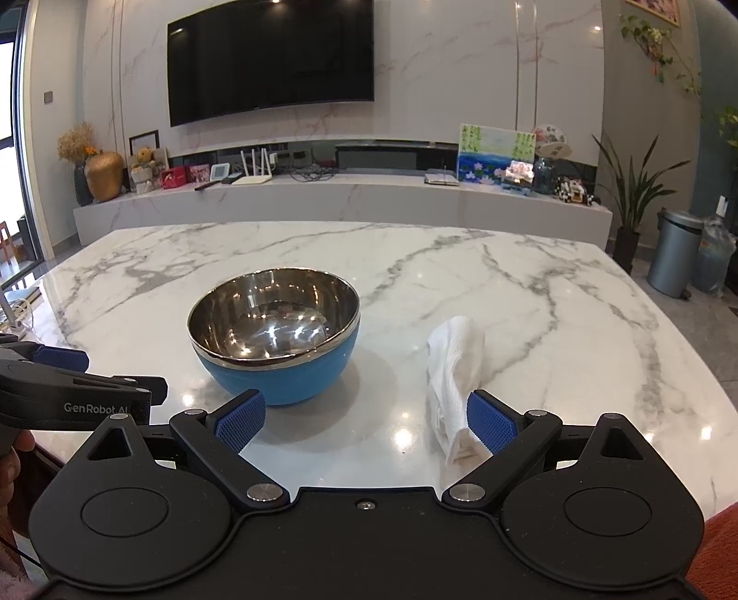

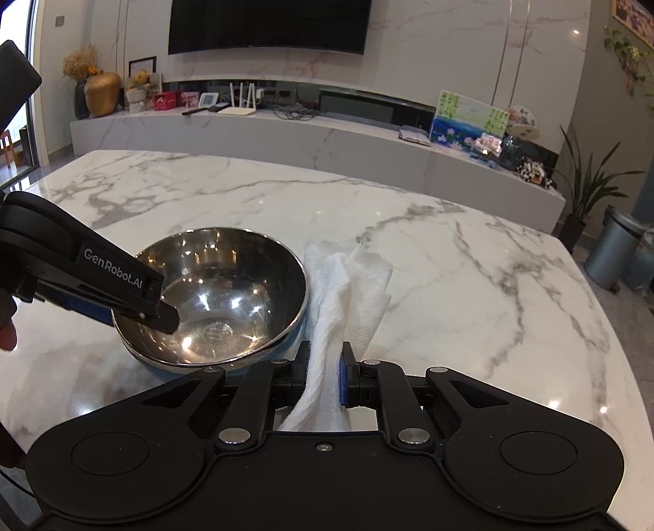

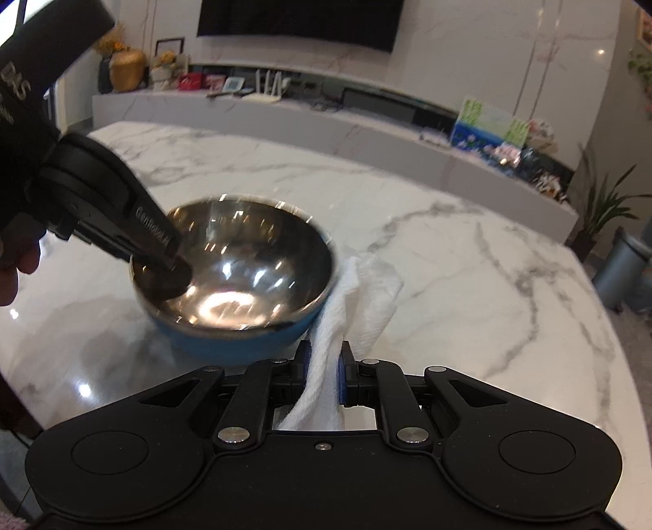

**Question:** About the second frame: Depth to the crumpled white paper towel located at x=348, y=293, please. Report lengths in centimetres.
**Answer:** 15 cm

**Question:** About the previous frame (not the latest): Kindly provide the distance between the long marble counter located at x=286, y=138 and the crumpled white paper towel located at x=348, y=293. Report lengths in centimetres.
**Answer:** 144 cm

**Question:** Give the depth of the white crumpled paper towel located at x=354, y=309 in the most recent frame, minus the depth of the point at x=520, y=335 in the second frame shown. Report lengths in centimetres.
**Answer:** -13 cm

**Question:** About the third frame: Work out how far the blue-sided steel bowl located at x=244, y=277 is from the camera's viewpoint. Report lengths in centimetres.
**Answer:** 21 cm

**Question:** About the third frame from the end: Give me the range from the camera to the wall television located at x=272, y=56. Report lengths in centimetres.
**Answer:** 134 cm

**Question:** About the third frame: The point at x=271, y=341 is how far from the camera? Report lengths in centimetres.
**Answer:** 14 cm

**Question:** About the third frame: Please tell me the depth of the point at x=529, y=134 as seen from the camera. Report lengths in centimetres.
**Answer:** 122 cm

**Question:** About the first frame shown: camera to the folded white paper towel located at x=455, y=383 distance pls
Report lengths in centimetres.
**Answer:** 21 cm

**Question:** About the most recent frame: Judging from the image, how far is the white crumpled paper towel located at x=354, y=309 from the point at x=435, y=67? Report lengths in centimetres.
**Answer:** 163 cm

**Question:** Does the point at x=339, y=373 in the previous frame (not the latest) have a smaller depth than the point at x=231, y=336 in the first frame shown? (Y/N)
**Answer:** Y

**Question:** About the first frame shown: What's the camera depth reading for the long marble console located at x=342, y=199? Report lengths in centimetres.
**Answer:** 154 cm

